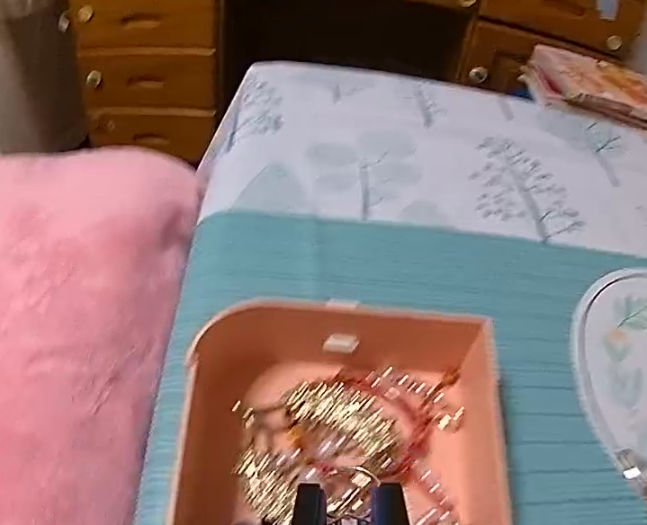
### Give me the depth of point 200,471.
around 0.215m

### Give me the depth of point 585,378.
around 0.293m

### Give me the depth of point 122,253.
around 0.506m

### Give me the depth of point 85,467.
around 0.377m

### Give me the depth of point 450,273.
around 0.339m

### Give me the depth of point 575,76.
around 0.841m

### How far is point 103,337 from where the picture was taken?
around 0.448m

### What distance separates point 585,378 from point 200,471?
around 0.221m

